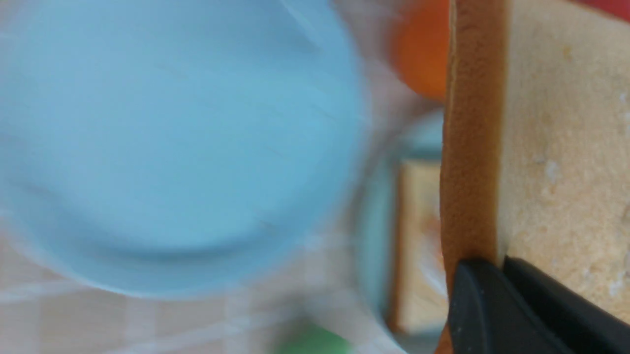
Along the viewing direction, how far away is the point at column 193, row 14? A rough figure will do.
0.23 metres.
Give a pixel on a brown crust, and its distance along the optical axis in metres.
column 472, row 147, 0.10 metres
